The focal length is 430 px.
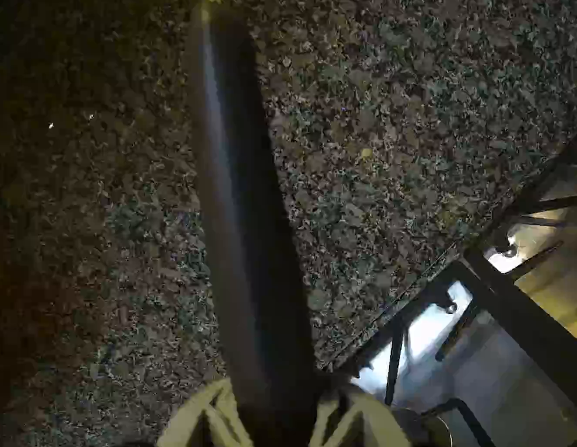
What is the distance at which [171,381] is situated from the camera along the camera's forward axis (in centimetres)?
52.3

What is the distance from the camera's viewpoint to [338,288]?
508 millimetres

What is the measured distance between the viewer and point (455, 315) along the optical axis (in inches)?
15.52

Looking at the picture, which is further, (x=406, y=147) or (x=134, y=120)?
(x=406, y=147)

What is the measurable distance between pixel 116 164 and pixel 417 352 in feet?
1.181

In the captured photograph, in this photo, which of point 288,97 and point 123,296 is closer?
point 288,97

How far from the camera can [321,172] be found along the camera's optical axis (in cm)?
46.4

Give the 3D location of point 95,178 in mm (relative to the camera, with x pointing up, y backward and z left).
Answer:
(49, -439, 203)

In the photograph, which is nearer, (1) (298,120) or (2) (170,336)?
(1) (298,120)

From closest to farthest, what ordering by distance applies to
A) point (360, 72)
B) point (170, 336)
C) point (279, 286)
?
1. point (279, 286)
2. point (360, 72)
3. point (170, 336)

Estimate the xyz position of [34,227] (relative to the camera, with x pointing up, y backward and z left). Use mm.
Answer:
(-2, -447, 280)

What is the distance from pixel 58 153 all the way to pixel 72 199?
2.00 inches

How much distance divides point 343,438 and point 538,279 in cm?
33.1

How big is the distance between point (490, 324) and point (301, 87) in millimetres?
288

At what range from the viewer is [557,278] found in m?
0.331

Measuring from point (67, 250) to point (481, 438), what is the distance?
0.444m

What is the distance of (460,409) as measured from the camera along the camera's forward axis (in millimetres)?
315

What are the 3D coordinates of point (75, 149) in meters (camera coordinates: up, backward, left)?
(0.079, -0.428, 0.219)

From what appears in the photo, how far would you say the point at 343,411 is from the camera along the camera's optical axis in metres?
0.096

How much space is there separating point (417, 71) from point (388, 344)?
0.945ft

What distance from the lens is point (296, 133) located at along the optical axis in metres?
0.448

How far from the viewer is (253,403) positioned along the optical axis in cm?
9.4

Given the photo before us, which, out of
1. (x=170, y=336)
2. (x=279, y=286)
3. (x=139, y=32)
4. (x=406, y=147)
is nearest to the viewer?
(x=279, y=286)
